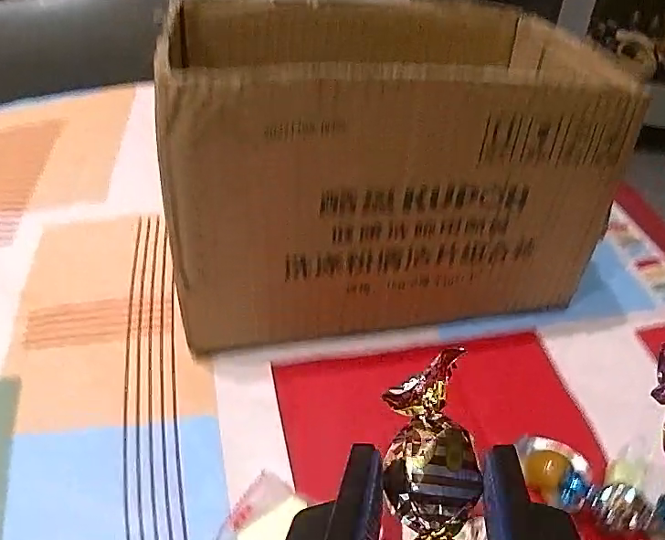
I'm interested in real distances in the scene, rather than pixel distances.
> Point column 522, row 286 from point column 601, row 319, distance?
approx. 7.2 cm
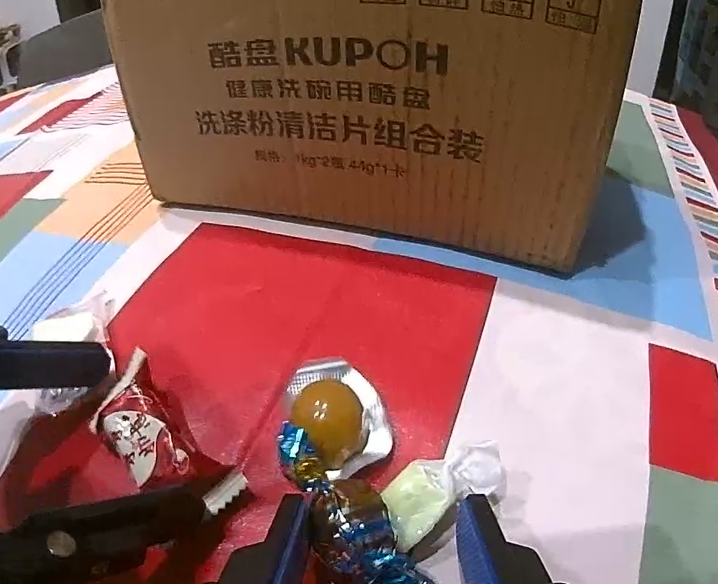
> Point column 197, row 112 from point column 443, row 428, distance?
approx. 17.8 cm
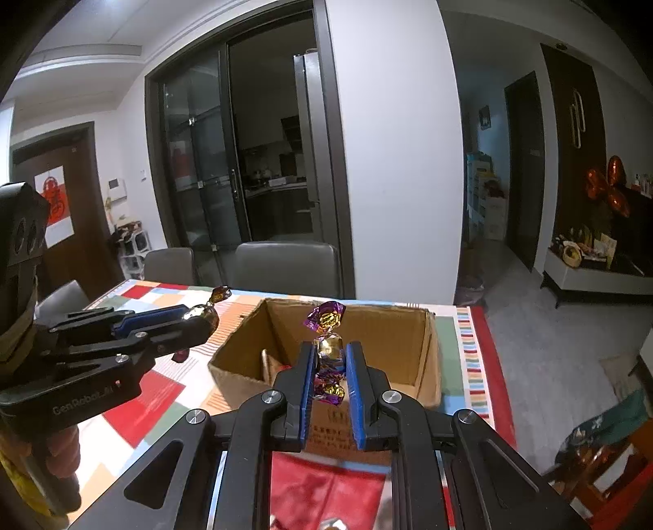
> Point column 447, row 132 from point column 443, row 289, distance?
approx. 84.6 cm
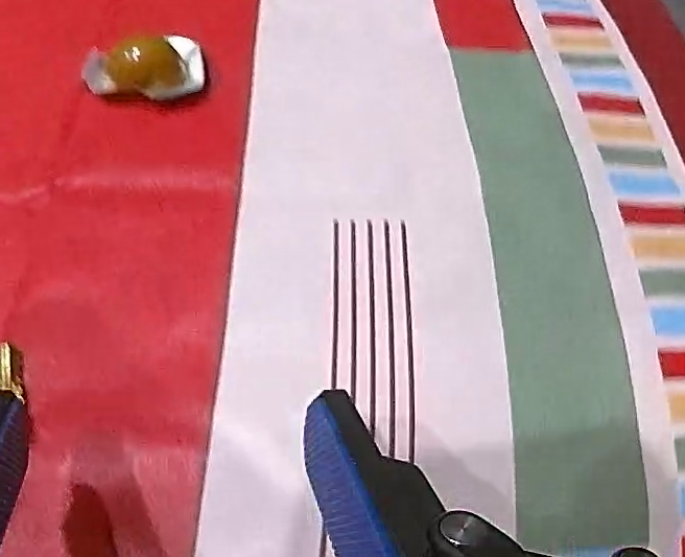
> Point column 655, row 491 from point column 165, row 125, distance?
approx. 18.0 cm
